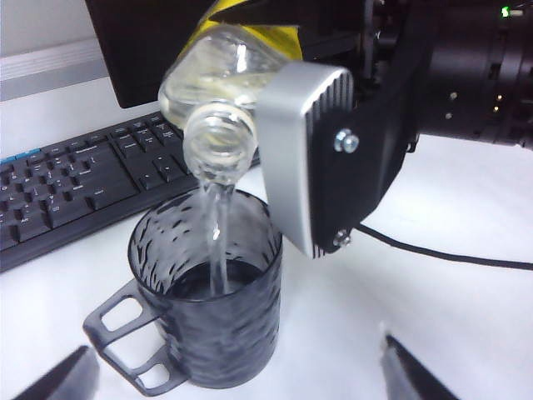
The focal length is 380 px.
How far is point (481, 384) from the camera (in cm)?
22.6
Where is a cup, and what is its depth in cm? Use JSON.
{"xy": [219, 337], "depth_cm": 18.7}
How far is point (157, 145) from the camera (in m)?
0.38
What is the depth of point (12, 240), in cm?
29.0
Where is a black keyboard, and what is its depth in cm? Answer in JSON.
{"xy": [69, 187], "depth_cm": 33.1}
